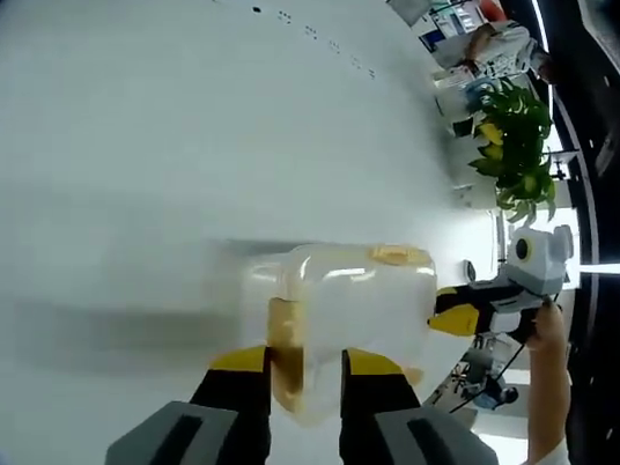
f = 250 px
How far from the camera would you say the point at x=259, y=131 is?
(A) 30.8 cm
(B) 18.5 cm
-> (B)
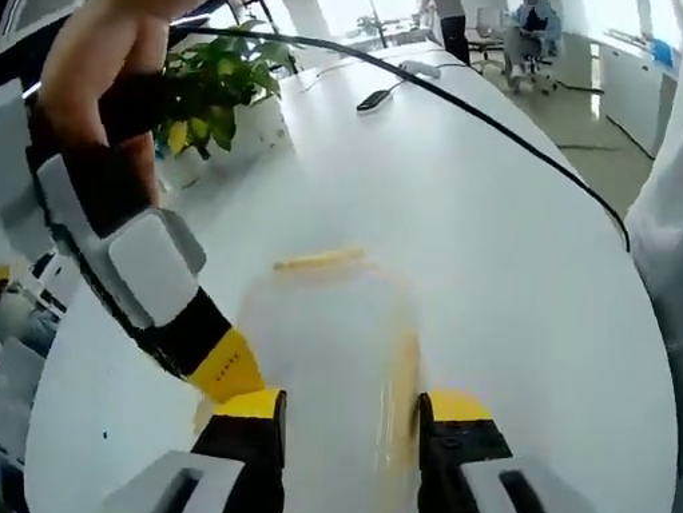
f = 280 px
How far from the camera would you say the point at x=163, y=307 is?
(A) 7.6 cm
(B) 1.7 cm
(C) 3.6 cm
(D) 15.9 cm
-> (A)
